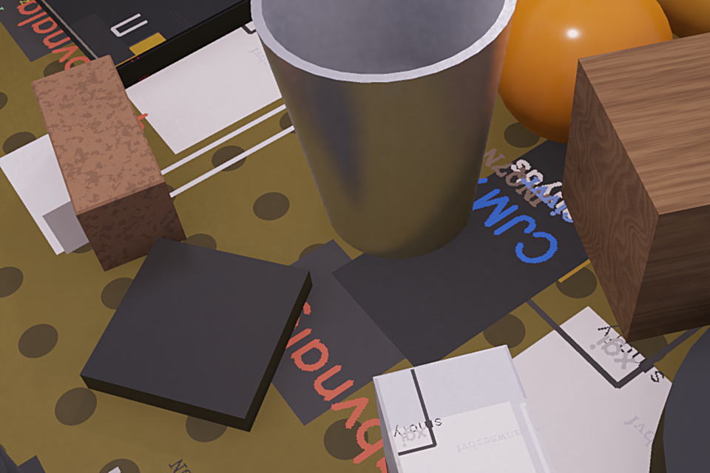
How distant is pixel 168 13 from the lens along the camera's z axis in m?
0.393

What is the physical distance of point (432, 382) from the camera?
19.5 cm

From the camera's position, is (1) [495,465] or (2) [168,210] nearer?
(1) [495,465]

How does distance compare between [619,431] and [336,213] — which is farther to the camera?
[336,213]

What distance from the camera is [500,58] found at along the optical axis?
260 mm

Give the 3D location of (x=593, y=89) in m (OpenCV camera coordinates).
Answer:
(0.069, -0.043, 0.271)

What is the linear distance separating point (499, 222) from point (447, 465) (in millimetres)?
152

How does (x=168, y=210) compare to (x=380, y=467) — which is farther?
(x=168, y=210)

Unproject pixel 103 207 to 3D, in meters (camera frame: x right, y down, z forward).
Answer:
(-0.081, -0.009, 0.303)

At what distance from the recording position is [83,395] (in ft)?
0.969

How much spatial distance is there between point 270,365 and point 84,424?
0.198ft

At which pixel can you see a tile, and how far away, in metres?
(200, 332), 0.295 metres

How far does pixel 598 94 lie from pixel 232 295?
0.425ft

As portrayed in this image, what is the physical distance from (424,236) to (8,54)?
21.3 cm

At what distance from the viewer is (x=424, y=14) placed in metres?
0.304

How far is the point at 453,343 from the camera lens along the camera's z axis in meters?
0.295

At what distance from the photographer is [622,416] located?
274 mm

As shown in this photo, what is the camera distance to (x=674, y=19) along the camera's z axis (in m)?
0.342

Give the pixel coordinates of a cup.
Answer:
(392, 126)
